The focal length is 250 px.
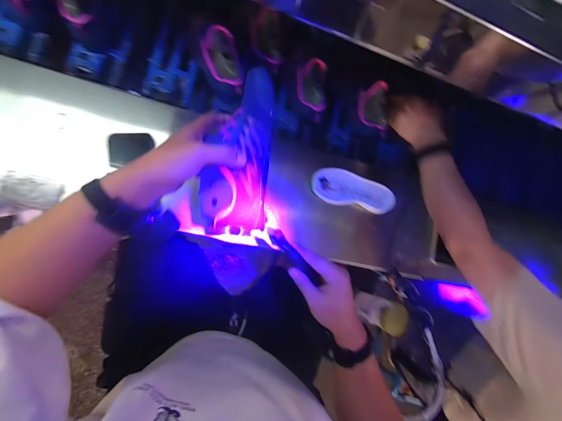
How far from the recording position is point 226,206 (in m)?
0.33

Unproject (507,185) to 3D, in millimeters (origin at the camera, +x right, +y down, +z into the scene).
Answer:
(695, -76, 774)

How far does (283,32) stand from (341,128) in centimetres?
25.8

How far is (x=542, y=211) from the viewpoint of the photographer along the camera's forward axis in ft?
2.88

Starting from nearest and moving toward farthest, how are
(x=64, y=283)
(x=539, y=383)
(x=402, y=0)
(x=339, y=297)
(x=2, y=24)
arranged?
(x=64, y=283) → (x=339, y=297) → (x=539, y=383) → (x=2, y=24) → (x=402, y=0)

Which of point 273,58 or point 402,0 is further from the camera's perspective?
point 402,0

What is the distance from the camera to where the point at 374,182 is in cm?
60.2

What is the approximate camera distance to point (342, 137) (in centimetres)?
63.7

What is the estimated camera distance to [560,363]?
40.0 cm

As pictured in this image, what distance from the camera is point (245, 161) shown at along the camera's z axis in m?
0.33

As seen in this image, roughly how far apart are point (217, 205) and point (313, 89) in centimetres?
36.6

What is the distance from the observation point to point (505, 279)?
1.398ft

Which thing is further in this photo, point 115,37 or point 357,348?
point 115,37

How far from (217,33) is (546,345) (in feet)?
2.56

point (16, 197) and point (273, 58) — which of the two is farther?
point (273, 58)

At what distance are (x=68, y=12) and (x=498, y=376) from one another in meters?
1.05

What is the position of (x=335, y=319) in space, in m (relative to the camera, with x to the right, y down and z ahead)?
(0.082, 0.165, 0.380)

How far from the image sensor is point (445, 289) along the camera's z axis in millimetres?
904

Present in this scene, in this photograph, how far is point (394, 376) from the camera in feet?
2.93

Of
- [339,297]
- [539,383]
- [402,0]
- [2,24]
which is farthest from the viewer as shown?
[402,0]

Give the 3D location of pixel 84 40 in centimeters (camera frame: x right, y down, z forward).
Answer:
(-39.7, -34.3, 51.0)

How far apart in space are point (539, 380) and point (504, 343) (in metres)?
0.06

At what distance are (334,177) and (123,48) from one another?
53.0 centimetres
